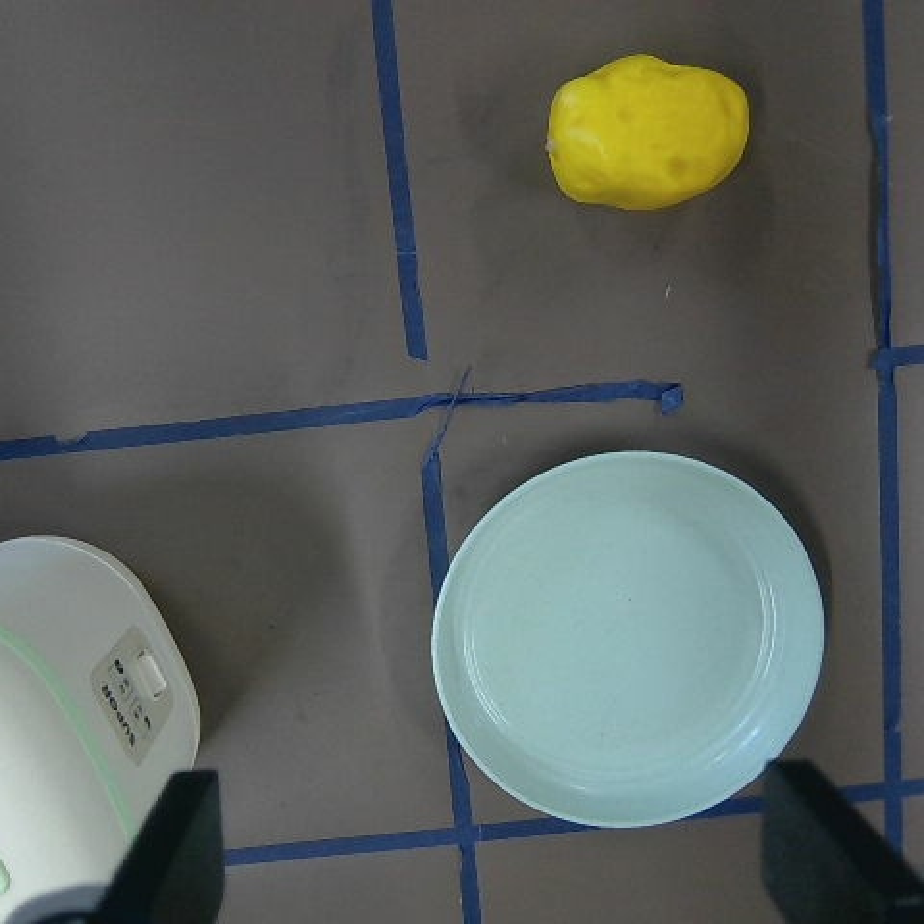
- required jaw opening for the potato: 9.0cm
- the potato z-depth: 38.5cm
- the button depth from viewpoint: 40.3cm
